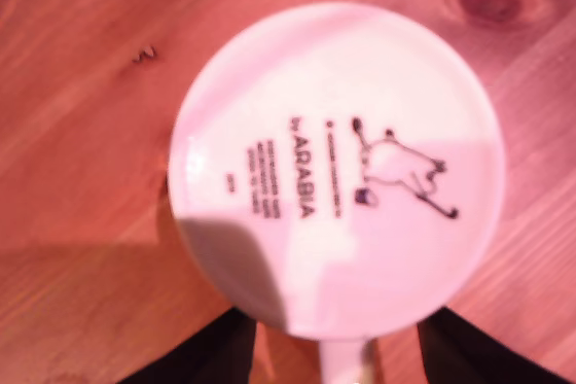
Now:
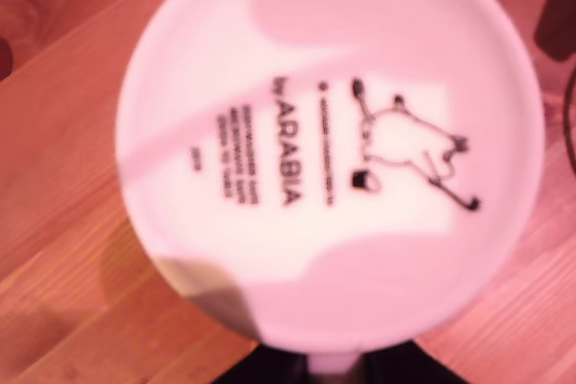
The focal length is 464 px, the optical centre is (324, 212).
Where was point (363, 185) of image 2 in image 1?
moved
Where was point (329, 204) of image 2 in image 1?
moved
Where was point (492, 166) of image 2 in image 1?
moved
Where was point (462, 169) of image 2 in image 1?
moved
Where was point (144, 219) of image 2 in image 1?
moved
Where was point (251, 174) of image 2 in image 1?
moved
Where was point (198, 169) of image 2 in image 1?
moved
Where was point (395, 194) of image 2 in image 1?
moved
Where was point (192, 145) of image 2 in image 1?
moved
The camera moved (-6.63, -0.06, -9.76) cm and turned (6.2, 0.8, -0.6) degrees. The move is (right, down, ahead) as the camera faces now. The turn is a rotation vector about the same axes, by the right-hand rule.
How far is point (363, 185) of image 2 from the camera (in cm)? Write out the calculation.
Match in image 1: it moved, so can't triangulate
Depth: about 8.2 cm
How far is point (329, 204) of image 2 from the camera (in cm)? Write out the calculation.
Match in image 1: it moved, so can't triangulate
Depth: about 8.2 cm
